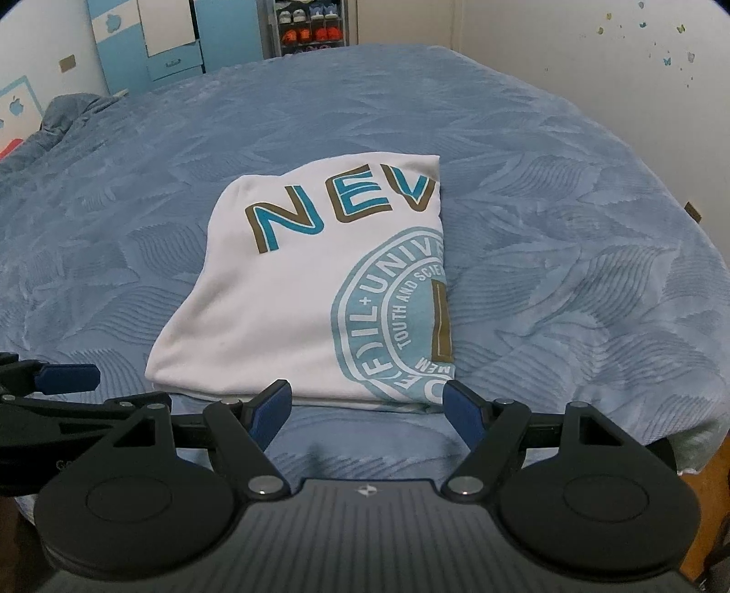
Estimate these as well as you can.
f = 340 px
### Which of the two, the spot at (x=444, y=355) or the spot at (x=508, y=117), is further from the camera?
Looks like the spot at (x=508, y=117).

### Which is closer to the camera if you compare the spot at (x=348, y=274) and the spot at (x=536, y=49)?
That would be the spot at (x=348, y=274).

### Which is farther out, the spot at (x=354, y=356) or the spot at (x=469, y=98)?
The farther one is the spot at (x=469, y=98).

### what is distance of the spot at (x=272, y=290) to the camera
25.8 cm.

